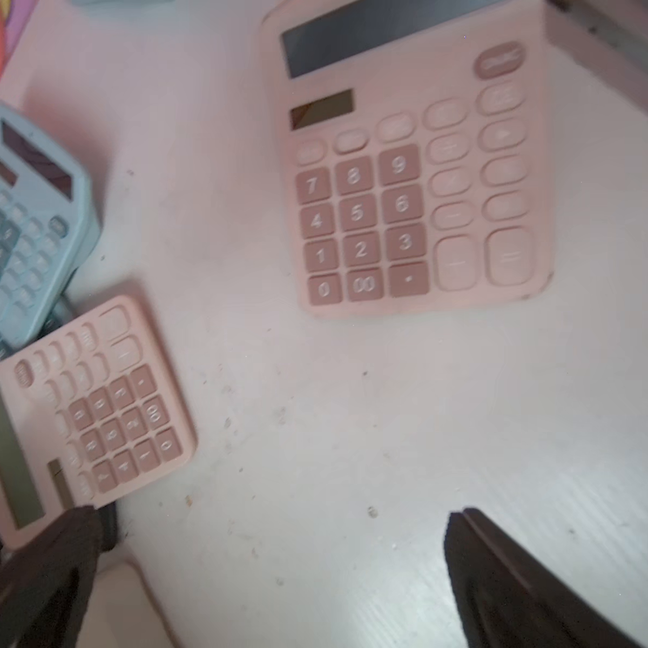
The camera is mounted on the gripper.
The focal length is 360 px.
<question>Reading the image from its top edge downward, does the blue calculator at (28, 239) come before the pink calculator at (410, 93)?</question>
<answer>no</answer>
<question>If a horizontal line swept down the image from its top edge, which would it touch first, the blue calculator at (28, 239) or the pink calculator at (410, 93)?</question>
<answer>the pink calculator</answer>
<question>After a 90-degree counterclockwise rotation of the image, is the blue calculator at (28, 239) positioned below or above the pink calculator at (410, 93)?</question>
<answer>below</answer>
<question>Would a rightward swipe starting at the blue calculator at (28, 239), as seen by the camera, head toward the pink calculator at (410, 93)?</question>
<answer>yes</answer>
